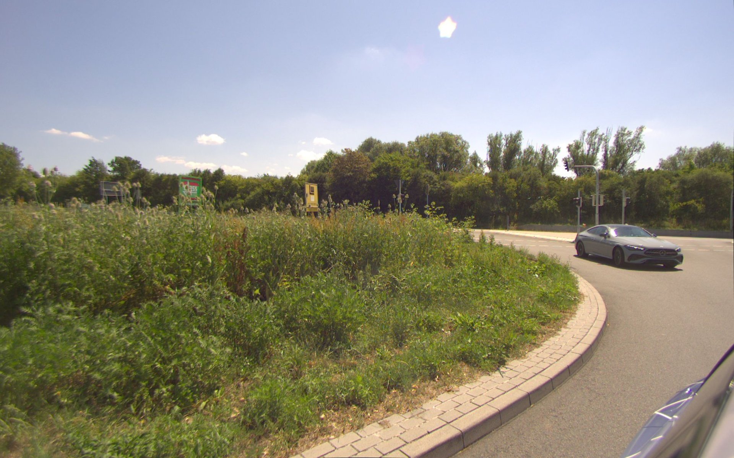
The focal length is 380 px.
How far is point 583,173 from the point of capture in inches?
2332

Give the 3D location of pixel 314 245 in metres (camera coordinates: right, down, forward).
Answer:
(-0.78, 0.33, 6.18)

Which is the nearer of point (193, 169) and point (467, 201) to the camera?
point (467, 201)

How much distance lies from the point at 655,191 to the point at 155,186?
76585mm

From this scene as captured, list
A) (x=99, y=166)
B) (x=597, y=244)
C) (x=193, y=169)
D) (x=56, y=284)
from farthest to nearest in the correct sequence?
(x=99, y=166), (x=193, y=169), (x=597, y=244), (x=56, y=284)

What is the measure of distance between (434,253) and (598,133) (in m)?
63.2

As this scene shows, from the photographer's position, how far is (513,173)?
5409cm

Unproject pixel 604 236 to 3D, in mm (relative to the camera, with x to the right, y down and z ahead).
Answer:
(9366, 436, 14664)

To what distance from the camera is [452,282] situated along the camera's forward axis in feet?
22.7

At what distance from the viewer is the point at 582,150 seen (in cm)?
5840

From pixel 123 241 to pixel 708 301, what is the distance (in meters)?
10.4

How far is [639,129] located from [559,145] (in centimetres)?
1092

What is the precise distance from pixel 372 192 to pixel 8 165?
3963 centimetres

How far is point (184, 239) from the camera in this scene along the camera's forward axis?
16.3 feet

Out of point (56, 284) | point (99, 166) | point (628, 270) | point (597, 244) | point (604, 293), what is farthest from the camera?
point (99, 166)

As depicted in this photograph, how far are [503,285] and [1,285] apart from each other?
743 cm

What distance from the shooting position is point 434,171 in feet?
212

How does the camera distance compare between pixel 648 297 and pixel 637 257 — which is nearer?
pixel 648 297

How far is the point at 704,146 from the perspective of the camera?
187 feet

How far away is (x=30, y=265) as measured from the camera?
3.91 meters

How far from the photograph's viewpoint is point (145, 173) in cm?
6908

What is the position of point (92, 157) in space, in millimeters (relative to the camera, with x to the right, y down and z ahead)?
(-51402, -12335, 72270)

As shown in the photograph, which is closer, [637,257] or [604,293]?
[604,293]
